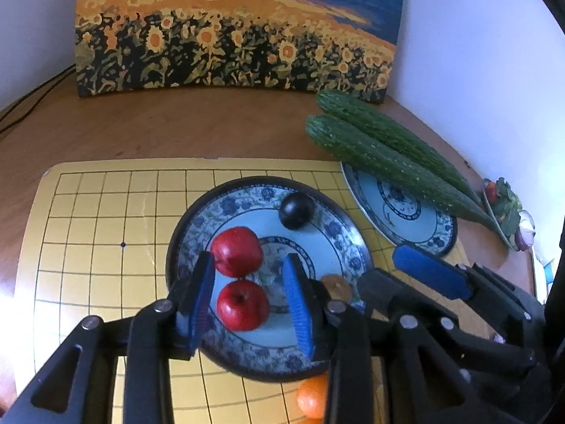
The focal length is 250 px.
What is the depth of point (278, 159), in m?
0.23
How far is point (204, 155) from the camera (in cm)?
22.1
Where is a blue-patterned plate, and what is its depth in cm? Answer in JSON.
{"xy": [342, 239], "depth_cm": 18.3}
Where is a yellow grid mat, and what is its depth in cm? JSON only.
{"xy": [97, 243], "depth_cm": 14.8}
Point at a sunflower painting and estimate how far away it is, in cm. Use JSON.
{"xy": [238, 11], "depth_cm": 23.7}
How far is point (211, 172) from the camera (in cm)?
20.6
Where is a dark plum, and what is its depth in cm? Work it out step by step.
Pixel: (296, 210)
Endpoints: (282, 224), (309, 197)
Size in pixels = sqrt((309 - 282)^2 + (224 - 197)^2) = 38 px
Real size ≈ 2.8 cm
Distance from the camera = focal length * real size / size in pixels = 250 * 2.8 / 38 = 18.4 cm
